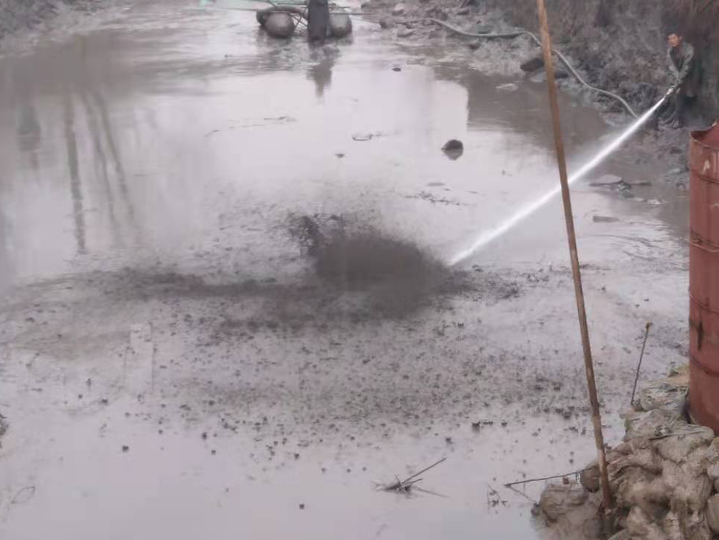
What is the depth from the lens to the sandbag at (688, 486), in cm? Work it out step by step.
Opposite edges: (663, 480), (712, 480)
Actual size across the line of sight ≈ 21.5 cm
Size in pixels = 712 - 663 = 49 px
Focal length ≈ 1180 px
Distance from the camera = focal length * actual size / size in pixels = 1180 * 21.5 / 49 = 517.8 cm
